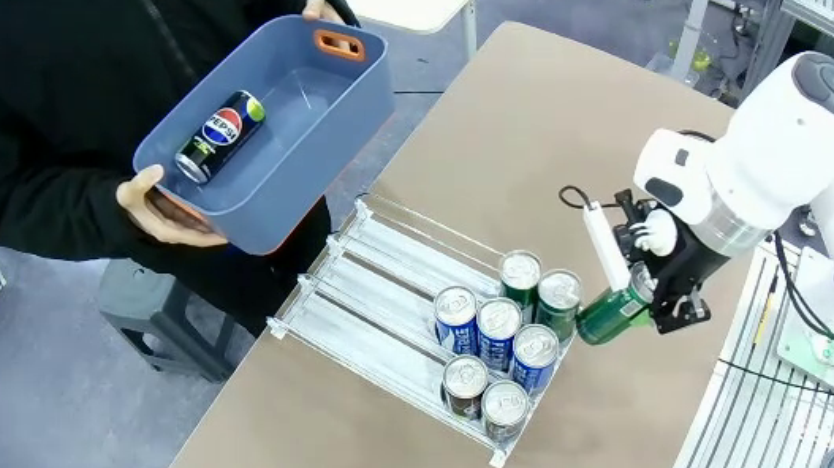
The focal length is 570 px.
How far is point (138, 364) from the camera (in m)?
1.82
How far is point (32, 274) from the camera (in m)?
2.04
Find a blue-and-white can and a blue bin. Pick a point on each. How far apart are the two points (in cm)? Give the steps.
Blue-and-white can: pixel (535, 347), depth ≈ 61.6 cm
Blue bin: pixel (317, 75), depth ≈ 69.1 cm
Difference in the image plane ≈ 43.4 cm
Depth difference = 69.1 - 61.6 = 7.5 cm
Total distance = sqrt(difference in the image plane^2 + depth difference^2) = sqrt(43.4^2 + 7.5^2) = 44.0 cm
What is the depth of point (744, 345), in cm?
86.2
